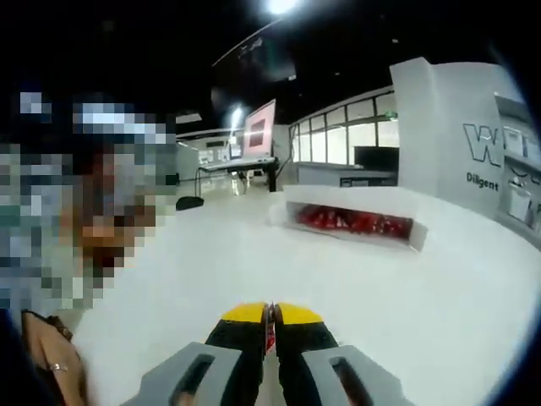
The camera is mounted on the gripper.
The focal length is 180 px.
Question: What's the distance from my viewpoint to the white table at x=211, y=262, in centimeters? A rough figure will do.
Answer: 24 centimeters

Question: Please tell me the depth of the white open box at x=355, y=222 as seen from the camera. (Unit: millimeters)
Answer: 300 millimeters

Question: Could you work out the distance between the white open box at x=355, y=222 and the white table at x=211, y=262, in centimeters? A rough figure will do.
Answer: 25 centimeters

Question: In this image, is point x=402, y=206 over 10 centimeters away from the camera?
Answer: yes

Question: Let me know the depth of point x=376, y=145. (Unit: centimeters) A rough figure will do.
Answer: 295 centimeters

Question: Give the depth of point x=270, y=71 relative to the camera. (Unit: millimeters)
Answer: 504 millimeters

